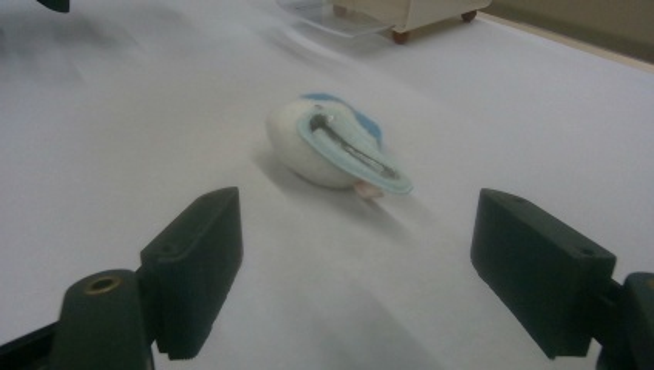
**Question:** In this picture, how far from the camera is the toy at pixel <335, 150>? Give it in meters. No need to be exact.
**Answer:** Roughly 0.17 m.

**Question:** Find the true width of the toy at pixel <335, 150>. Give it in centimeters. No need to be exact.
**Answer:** Roughly 4 cm.

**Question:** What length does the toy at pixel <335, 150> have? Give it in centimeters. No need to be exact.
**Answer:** Roughly 7 cm.

